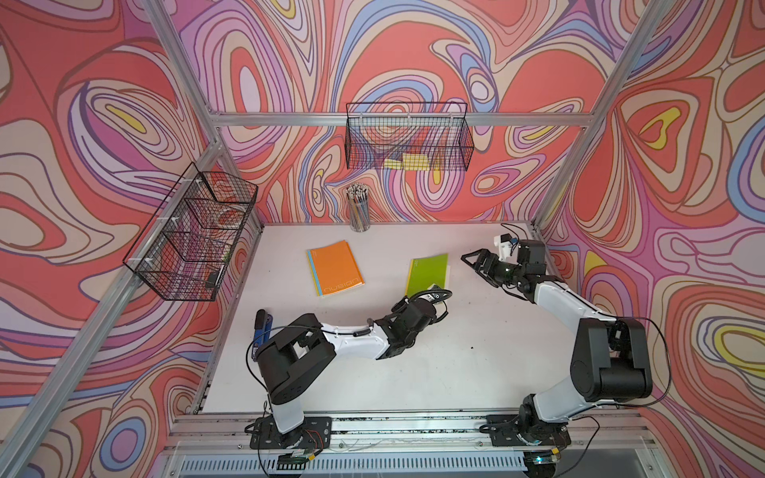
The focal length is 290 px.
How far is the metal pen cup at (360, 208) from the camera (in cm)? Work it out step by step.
Opposite edges: (357, 184), (362, 233)
Physical size ≈ 20.2 cm
Size in pixels = sqrt((362 - 357)^2 + (233 - 184)^2) = 49 px
Distance from the camera = focal length * physical size / size in pixels = 290 * 20.2 / 49 = 119.6 cm
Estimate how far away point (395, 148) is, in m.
1.014
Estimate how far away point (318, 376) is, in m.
0.470
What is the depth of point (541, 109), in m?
0.911
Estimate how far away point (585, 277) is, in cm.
98.1
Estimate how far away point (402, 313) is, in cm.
68.8
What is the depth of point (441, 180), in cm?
111.7
